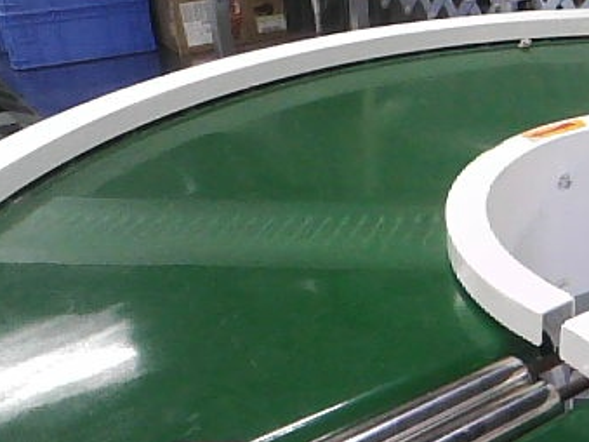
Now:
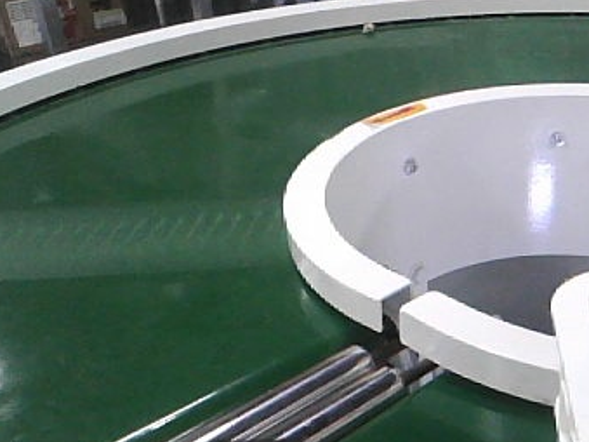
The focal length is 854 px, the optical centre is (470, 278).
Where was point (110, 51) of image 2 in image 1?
[277, 55]
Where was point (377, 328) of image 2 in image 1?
[536, 341]
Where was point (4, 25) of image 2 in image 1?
[176, 25]
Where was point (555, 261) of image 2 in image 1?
out of view
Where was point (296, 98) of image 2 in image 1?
[453, 108]
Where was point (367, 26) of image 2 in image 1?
[524, 41]
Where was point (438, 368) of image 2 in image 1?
out of view
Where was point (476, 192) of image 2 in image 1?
out of view
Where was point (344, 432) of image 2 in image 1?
out of view
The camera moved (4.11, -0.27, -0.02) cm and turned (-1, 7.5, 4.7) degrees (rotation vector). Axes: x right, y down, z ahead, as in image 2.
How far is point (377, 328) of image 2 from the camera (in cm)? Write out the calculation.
In image 1: (536, 341)
Lens distortion: small
Corrected for the turn = (536, 341) rotated by (1, -7.5, -4.7) degrees = (428, 325)
Shift in x = 428 - 377 = 51 px
Pixels from centre = 428 - 470 = -42 px
Depth = (focal length * move right - pixels from centre * move ahead) / shift = (854 * 4.11 - (-42) * (-0.02)) / 51 = (3509.94 - 0.84) / 51 = 3509.1 / 51 = 68.8 cm
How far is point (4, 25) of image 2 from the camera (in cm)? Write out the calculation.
In image 1: (176, 25)
Lens distortion: too large to triangulate
Depth by eye ≈ 266.3 cm
